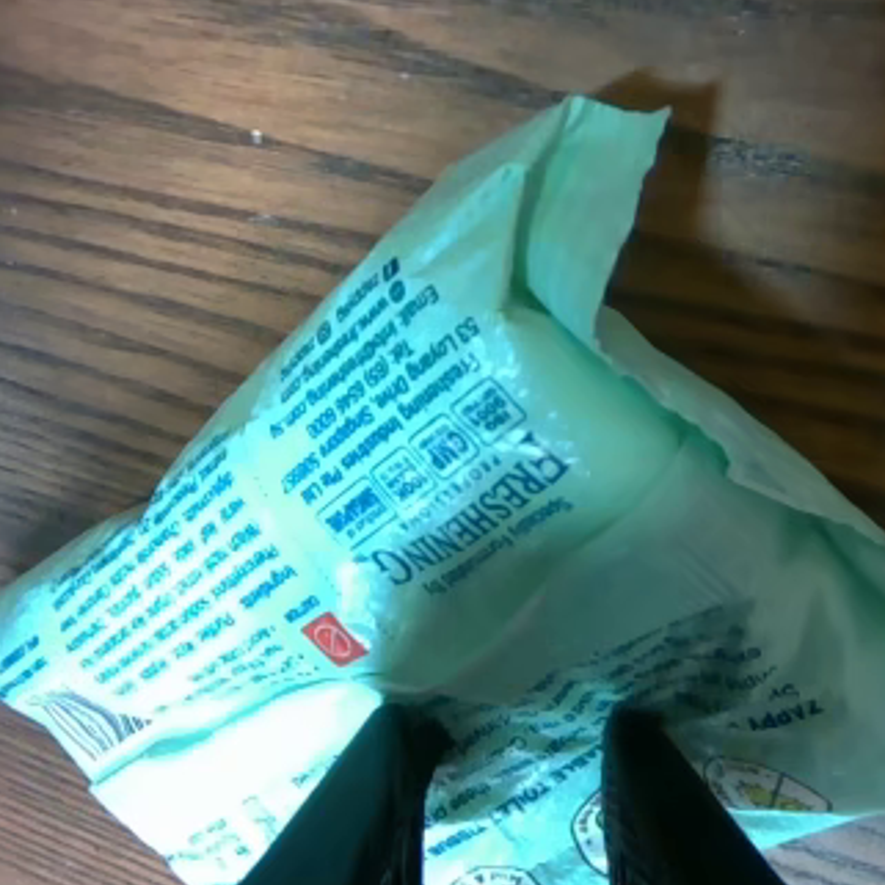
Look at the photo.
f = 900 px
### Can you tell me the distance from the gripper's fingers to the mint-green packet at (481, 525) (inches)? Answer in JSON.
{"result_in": 1.4}

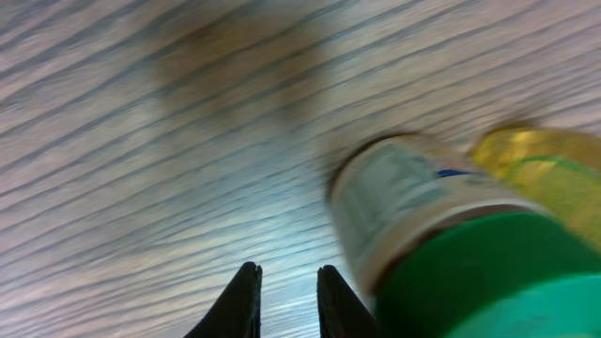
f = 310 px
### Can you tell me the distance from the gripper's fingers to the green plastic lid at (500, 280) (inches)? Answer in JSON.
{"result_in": 2.1}

